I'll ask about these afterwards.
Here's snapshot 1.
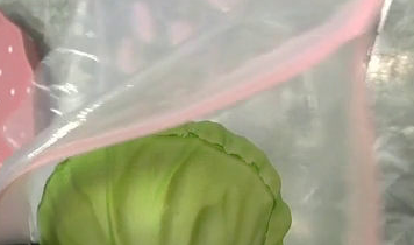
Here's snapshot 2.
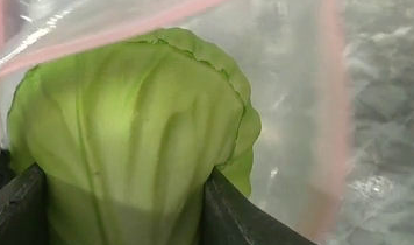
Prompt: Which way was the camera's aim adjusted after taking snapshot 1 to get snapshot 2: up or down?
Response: down

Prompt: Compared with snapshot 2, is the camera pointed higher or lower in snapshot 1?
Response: higher

